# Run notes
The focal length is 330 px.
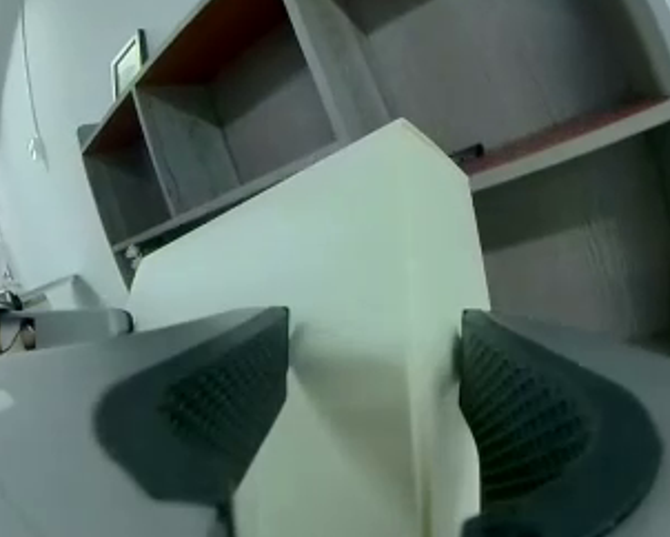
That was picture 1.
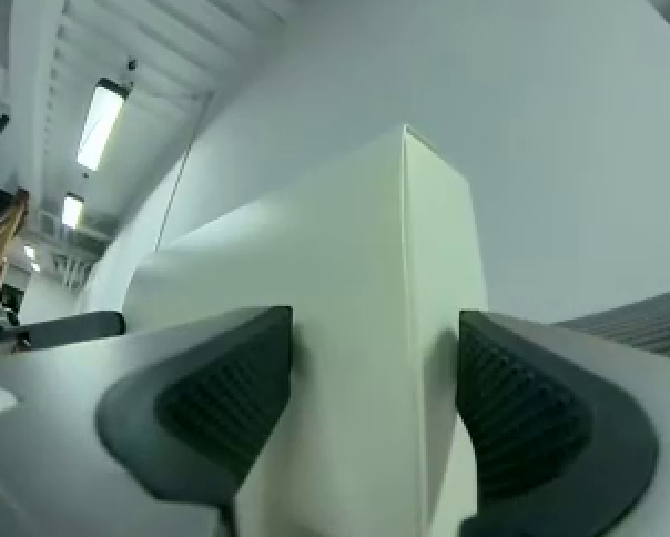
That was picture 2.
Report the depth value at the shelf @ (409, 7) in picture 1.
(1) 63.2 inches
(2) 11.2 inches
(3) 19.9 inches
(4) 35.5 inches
(2)
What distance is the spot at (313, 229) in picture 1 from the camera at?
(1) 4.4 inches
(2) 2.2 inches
(1)
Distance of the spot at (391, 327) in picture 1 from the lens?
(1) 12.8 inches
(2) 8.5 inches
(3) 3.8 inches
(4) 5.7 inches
(3)
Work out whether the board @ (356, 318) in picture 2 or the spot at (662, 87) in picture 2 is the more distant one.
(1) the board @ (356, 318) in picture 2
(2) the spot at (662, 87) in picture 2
(2)
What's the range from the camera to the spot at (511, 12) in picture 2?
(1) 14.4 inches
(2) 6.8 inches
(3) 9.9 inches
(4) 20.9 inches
(1)
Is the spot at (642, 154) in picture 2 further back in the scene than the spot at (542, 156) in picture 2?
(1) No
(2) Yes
(1)
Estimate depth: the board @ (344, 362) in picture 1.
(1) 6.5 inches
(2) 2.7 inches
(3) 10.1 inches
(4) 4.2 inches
(4)
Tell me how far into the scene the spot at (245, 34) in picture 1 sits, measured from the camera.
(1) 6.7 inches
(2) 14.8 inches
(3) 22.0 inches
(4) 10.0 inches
(2)
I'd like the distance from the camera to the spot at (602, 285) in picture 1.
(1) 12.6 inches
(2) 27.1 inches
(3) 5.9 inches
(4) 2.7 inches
(1)
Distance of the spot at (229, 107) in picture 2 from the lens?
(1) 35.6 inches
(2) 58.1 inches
(2)
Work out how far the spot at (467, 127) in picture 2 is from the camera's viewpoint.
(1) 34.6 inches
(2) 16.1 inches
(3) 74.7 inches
(2)
